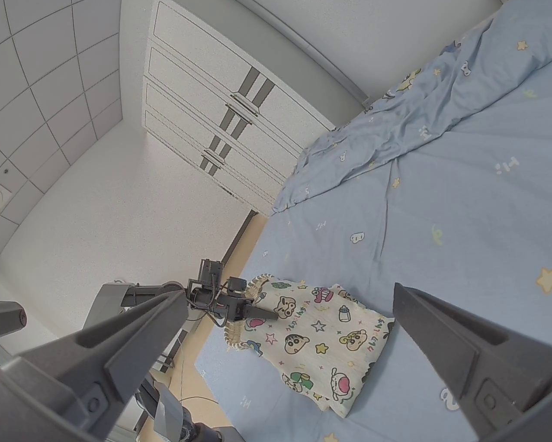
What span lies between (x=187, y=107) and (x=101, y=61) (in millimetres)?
1660

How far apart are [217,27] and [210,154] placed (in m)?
1.251

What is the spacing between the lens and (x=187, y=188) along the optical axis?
367.6cm

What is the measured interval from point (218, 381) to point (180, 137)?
6.956 ft

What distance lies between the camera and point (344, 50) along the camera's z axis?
1.261 m

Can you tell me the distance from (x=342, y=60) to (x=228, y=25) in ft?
2.794

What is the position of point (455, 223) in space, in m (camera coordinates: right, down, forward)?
(0.351, 0.017, 0.367)

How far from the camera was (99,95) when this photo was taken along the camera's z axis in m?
2.301

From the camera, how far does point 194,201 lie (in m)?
3.699

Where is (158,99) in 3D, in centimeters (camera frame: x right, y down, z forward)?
(-111.3, -108.0, 173.9)

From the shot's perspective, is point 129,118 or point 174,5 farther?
point 129,118

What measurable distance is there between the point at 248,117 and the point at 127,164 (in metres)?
2.878

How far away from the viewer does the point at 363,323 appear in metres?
0.396

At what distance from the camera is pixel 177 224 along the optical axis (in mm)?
3524

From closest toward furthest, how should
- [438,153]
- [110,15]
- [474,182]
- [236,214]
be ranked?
[474,182], [438,153], [110,15], [236,214]

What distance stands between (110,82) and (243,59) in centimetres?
257.3

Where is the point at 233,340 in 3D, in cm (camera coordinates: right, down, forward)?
(-14.3, 40.6, 72.6)

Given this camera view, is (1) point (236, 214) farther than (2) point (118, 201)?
Yes

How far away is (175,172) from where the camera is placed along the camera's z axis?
3.617 m

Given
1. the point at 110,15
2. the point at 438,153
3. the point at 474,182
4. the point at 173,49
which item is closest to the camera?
the point at 474,182

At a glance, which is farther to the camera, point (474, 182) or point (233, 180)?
point (233, 180)

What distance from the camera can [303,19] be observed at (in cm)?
116.2

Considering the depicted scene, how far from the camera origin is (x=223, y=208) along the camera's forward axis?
391.6 centimetres
